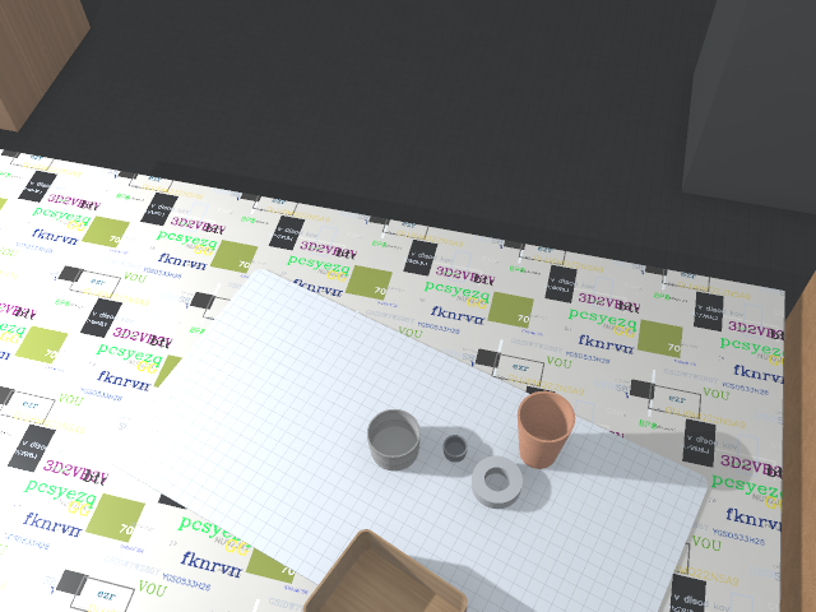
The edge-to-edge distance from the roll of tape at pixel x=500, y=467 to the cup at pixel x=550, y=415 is 1.5 centimetres.
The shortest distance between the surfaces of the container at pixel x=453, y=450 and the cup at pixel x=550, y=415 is 6.4 centimetres.
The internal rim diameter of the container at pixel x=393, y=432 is 6.3 centimetres.
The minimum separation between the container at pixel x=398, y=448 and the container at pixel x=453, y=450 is 3.0 centimetres.
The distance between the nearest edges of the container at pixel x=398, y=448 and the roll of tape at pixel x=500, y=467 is 7.4 centimetres.
